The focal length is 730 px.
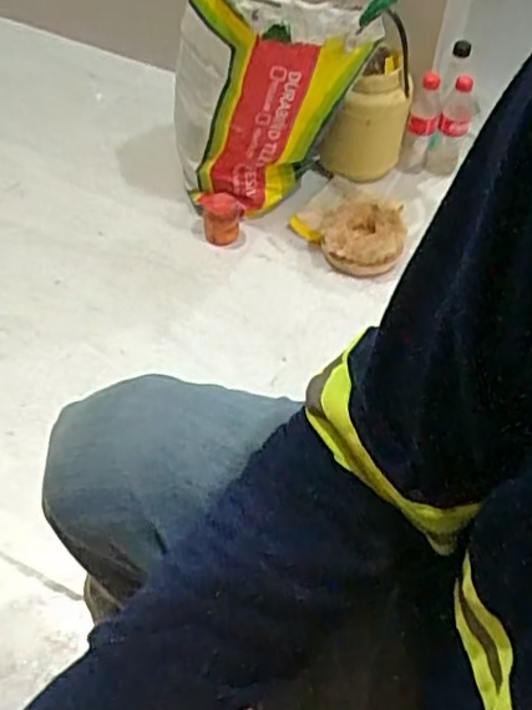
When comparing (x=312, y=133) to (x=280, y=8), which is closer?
(x=280, y=8)

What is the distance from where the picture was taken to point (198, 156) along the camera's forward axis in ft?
3.93

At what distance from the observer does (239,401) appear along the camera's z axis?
0.47 metres

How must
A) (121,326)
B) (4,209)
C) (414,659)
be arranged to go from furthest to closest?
(4,209), (121,326), (414,659)

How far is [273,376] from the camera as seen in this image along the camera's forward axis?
3.473ft

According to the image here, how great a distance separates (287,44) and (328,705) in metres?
0.82

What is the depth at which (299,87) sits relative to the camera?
1.03 metres

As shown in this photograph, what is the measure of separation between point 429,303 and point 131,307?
887 mm

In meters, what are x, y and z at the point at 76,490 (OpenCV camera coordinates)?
(-0.105, 0.075, 0.409)

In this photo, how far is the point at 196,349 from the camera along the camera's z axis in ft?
3.56

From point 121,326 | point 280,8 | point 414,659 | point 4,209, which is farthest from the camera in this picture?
point 4,209

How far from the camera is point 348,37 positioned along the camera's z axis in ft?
3.21

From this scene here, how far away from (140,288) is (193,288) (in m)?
0.09

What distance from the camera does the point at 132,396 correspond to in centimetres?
43.5

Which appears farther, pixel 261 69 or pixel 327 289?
pixel 327 289

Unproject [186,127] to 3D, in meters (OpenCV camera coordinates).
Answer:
(-0.128, -0.364, 1.156)

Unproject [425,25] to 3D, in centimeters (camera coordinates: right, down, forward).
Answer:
(26.4, -54.5, 118.0)

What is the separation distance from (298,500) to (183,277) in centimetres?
87.3

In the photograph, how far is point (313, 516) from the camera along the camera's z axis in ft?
1.20

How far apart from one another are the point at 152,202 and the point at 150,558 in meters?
0.95

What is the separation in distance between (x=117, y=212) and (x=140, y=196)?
5.5 cm

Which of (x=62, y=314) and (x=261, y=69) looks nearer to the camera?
(x=261, y=69)

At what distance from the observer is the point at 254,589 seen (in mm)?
352
